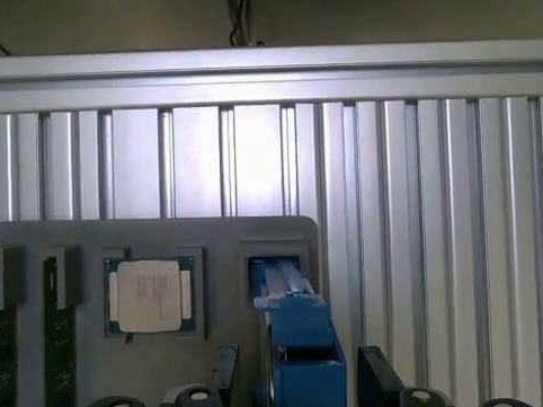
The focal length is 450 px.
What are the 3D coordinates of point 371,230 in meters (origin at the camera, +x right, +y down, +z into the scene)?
(0.063, 0.017, 0.284)

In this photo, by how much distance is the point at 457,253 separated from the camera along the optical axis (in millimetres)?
285

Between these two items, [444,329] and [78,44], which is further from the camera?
[78,44]

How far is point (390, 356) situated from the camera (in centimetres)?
28.3

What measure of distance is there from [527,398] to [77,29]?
1.211m

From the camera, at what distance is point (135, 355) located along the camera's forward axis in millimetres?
275

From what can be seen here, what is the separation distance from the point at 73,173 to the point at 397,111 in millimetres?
212

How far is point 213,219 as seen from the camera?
10.82 inches

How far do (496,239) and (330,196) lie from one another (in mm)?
109

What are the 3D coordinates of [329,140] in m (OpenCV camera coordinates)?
(0.037, -0.041, 0.284)

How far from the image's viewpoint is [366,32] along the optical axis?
1115 mm

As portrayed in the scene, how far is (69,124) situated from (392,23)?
103.0 centimetres

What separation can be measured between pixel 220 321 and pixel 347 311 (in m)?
0.080

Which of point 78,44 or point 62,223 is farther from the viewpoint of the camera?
point 78,44

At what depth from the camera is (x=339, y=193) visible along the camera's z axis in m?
0.284

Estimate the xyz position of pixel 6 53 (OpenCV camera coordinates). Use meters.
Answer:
(-0.687, -0.388, 1.111)

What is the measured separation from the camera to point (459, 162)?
28.5cm

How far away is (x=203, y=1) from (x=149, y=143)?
97.8 centimetres

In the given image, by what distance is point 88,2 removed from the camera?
3.672ft

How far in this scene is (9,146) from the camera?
28.2cm

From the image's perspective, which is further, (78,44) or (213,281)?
(78,44)
